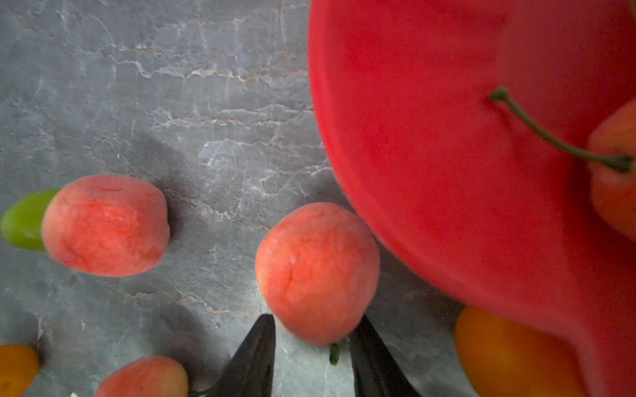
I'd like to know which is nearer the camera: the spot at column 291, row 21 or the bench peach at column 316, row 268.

bench peach at column 316, row 268

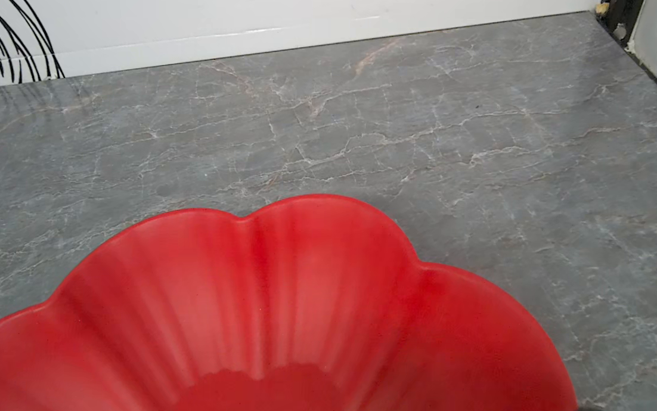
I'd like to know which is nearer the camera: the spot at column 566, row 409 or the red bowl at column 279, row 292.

spot at column 566, row 409

